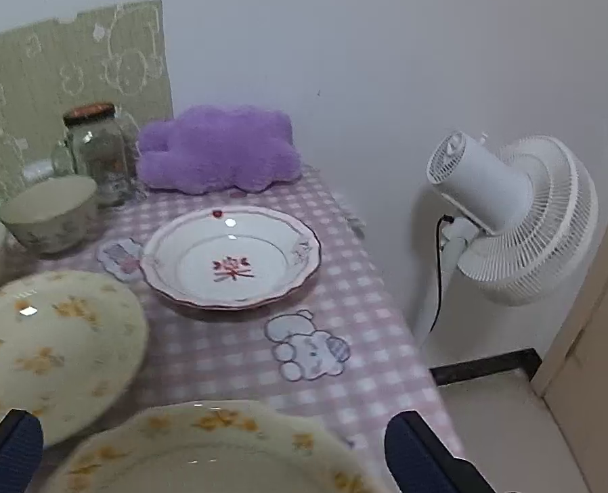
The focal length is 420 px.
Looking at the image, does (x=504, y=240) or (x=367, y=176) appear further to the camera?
(x=367, y=176)

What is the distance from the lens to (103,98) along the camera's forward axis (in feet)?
1.79

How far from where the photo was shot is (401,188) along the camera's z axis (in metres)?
0.76

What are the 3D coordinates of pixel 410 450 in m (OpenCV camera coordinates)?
(0.030, 0.051, 0.096)

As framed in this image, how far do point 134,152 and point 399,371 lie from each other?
1.481ft

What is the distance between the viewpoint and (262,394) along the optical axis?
0.29 metres

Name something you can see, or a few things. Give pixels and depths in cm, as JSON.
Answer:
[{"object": "white fan", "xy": [513, 218], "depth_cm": 57.5}]

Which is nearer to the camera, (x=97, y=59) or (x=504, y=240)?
(x=97, y=59)

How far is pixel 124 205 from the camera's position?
1.747ft

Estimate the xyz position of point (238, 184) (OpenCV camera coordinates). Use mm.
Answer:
(-87, -86, 562)

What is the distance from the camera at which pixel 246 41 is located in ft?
1.83

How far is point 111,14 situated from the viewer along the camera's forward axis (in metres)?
0.48

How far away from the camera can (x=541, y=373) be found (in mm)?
1148

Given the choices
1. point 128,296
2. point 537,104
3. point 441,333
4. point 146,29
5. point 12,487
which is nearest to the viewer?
point 12,487

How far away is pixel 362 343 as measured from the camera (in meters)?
0.35

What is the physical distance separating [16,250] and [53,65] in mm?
285

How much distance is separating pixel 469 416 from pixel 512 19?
102.2cm

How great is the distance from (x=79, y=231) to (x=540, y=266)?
1.927 feet
